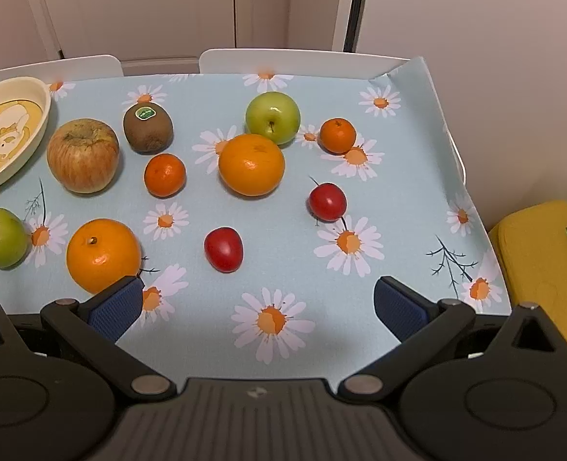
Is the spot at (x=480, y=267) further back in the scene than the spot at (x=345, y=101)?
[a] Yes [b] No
b
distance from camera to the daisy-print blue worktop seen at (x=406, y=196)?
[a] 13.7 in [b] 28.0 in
a
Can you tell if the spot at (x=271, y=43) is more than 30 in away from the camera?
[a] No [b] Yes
b
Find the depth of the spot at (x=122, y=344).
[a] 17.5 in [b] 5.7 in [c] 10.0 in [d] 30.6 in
c
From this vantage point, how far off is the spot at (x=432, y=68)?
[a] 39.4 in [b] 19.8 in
b
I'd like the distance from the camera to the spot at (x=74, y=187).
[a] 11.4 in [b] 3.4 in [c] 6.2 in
a
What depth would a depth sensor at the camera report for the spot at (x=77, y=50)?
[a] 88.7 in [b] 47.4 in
b
